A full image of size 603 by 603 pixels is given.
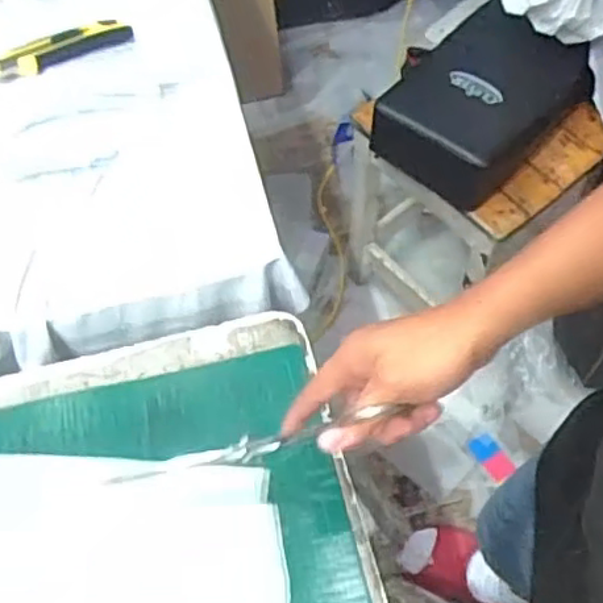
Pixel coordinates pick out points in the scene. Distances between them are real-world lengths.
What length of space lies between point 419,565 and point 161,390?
78.0 centimetres

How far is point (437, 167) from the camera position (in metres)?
1.091

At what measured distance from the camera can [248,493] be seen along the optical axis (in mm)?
569

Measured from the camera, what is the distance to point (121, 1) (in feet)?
2.789

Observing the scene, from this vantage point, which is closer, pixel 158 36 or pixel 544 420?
pixel 158 36

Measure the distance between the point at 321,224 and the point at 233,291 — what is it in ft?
3.313

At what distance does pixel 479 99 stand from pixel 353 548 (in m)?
0.745

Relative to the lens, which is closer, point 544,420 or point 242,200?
point 242,200

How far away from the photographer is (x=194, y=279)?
0.678 m

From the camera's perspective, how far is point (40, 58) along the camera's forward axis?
2.484 feet

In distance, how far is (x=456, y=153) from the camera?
1.055m

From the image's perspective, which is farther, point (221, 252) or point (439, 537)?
point (439, 537)

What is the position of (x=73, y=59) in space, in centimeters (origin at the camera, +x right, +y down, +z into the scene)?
(-22.6, -24.0, 77.1)

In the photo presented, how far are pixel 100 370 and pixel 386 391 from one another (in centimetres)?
26.7

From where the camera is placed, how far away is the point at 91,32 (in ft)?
2.630

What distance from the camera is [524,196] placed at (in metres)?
1.117

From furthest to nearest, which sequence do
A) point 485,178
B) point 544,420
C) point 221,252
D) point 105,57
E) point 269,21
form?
point 269,21 > point 544,420 > point 485,178 > point 105,57 > point 221,252

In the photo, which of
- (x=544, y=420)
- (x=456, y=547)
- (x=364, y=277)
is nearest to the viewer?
(x=456, y=547)

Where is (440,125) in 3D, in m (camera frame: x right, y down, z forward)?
(0.196, -0.248, 1.071)

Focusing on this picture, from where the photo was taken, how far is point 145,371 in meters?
0.624

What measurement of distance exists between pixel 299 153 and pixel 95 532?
1329 millimetres

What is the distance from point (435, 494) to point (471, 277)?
41.2 centimetres

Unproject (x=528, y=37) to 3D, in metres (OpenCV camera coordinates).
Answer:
(0.332, -0.387, 1.099)
